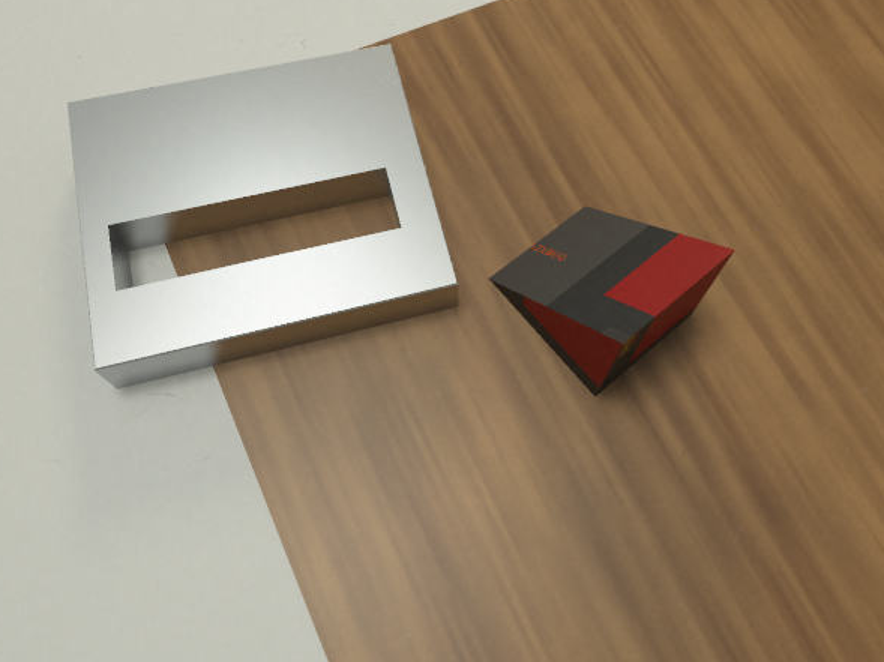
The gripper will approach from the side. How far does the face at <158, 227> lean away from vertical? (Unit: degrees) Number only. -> 0
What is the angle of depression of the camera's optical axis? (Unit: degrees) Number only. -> 70
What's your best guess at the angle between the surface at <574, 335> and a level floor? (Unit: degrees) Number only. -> 90
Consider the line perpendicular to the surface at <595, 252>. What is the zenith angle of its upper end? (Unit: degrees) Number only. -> 44
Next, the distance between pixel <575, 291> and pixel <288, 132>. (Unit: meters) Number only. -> 0.115
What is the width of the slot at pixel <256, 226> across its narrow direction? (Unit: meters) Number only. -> 0.024
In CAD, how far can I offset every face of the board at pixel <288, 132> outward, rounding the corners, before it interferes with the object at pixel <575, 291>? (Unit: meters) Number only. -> 0.013
